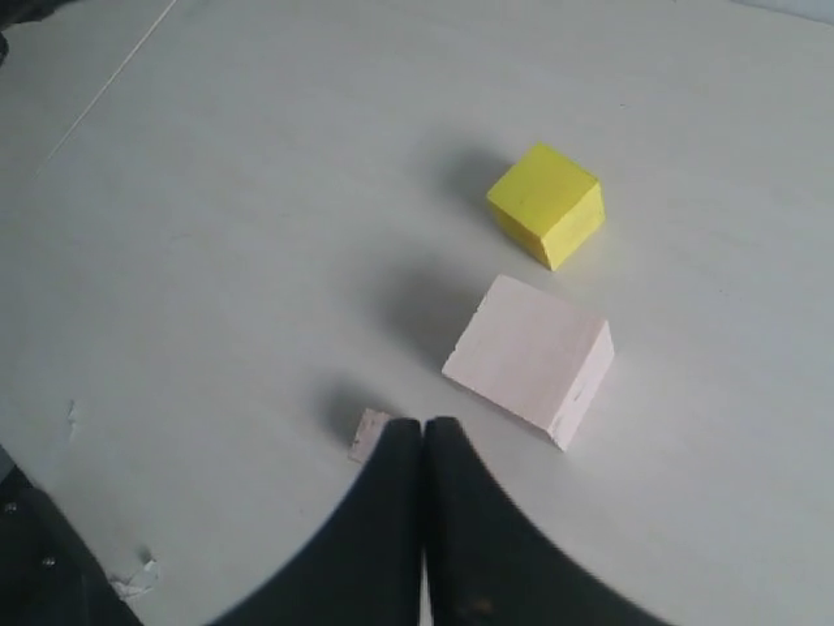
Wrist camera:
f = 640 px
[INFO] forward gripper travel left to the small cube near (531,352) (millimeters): 270
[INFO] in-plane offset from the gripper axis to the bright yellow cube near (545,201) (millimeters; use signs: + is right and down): 99, 32
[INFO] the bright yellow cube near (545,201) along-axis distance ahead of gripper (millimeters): 366
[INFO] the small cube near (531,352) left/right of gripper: right
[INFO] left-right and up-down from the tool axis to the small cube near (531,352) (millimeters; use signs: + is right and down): 76, 109
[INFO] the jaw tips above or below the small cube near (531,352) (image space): below
